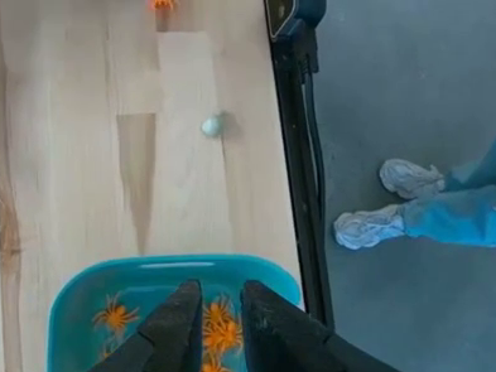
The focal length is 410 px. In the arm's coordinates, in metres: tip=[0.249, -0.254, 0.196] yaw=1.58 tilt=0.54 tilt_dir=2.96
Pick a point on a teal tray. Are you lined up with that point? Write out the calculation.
Teal tray: pixel (75, 331)
Going straight down, the gripper lands at: (172, 303)
Error right in the picture ≈ -0.065 m
Error up in the picture ≈ -0.017 m
Picture right, in the arm's axes = (cos(yaw), sin(yaw)) = (cos(1.58), sin(1.58)) = (-0.009, 1.000)
Picture up, in the arm's axes = (-sin(yaw), cos(yaw)) = (-1.000, -0.009)
Move = error right × picture right + error up × picture up = -0.065 × (-0.009, 1.000) + (-0.017) × (-1.000, -0.009) = (0.018, -0.065) m
New position = tip + move = (0.249, -0.254) + (0.018, -0.065) = (0.267, -0.319) m
Length of the move = √(0.018² + (-0.065)²) = 0.067 m
Lined up (within 0.02 m)? 0.067 ≥ 0.02, so no
